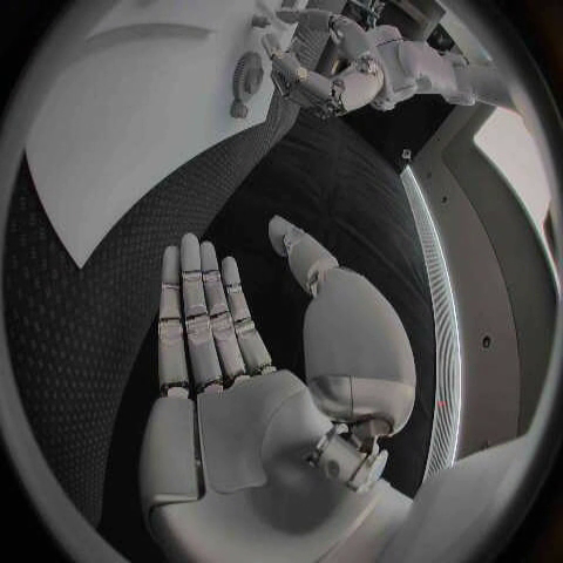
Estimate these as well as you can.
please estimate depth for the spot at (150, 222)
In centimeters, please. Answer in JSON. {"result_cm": 13.8}
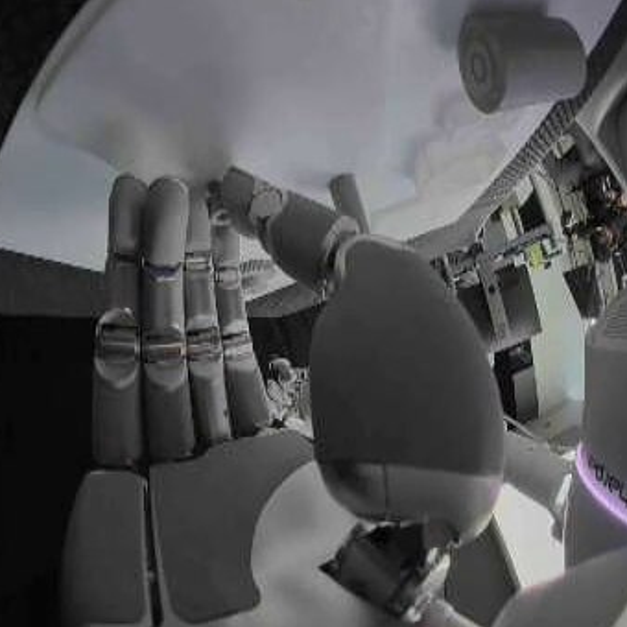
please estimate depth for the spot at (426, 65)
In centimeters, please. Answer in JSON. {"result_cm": 8.2}
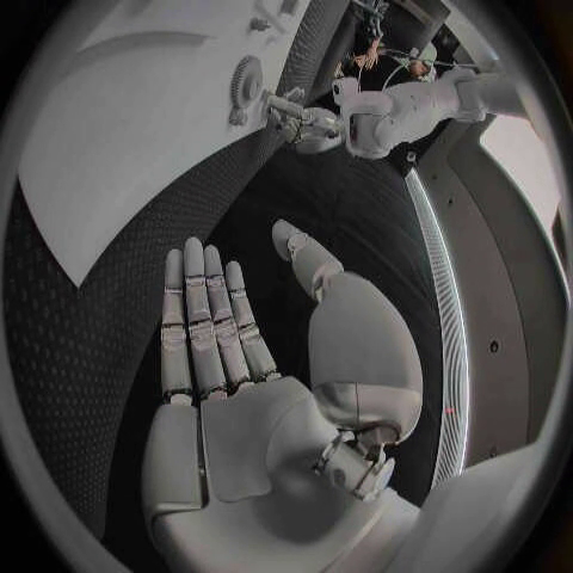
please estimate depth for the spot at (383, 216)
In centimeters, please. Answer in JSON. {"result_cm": 117.9}
